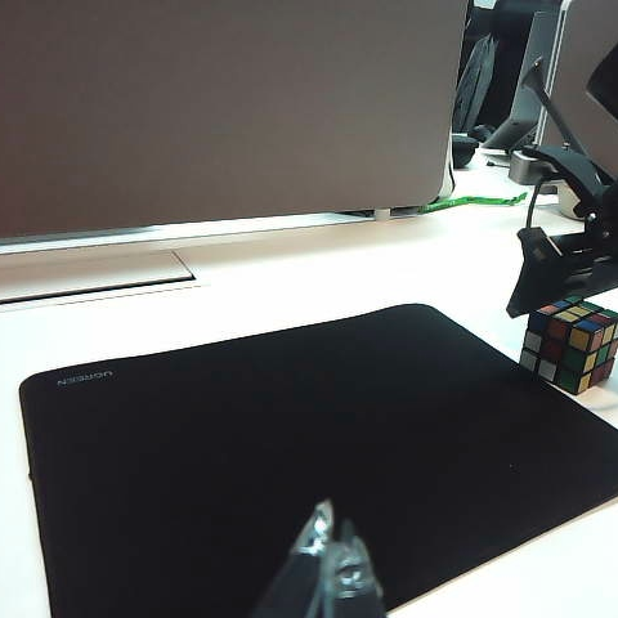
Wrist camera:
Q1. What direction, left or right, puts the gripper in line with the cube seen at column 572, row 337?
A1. right

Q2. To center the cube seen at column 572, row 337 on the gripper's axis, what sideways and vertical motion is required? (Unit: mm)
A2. right by 151, then down by 161

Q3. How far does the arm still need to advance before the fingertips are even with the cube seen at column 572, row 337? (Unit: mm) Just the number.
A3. 326

